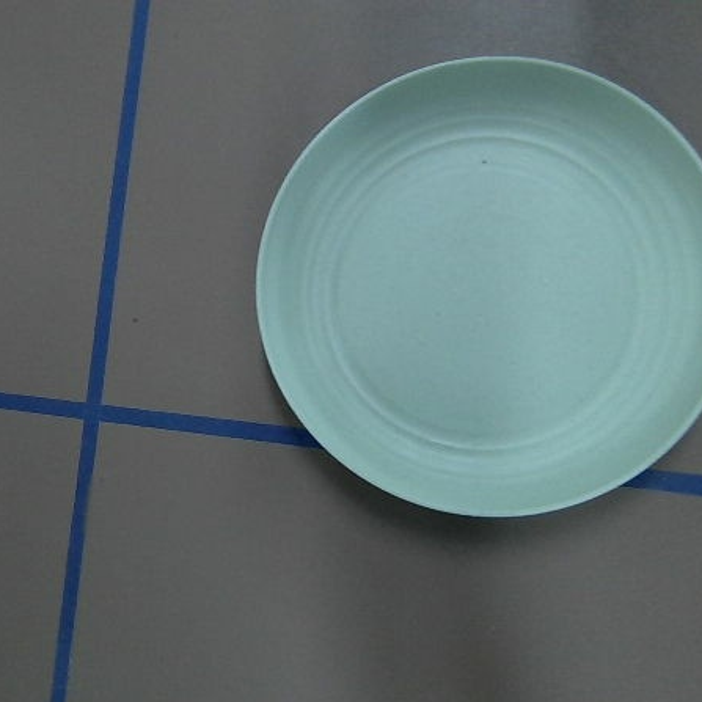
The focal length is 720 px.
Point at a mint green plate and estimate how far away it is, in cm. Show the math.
Location: (500, 266)
Edge pixels: (498, 58), (498, 514)
Size in the image = 514 - 58 = 456 px
Real size: about 22.8 cm
Distance from the camera = focal length * real size / size in the image = 720 * 22.8 / 456 = 36.0 cm
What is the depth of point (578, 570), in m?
0.368
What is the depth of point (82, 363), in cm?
44.3
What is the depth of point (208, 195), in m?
0.430
